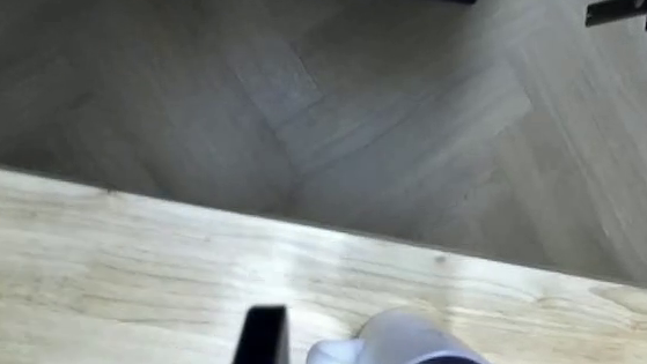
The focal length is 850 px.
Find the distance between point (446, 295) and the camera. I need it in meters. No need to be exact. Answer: 0.6
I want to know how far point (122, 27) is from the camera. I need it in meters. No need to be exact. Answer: 1.2
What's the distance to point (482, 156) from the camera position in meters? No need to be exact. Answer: 1.3
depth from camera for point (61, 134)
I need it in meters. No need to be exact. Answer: 1.2
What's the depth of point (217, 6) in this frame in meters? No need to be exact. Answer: 1.2
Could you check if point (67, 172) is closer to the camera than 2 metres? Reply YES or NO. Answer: YES.
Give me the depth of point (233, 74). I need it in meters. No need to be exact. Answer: 1.2
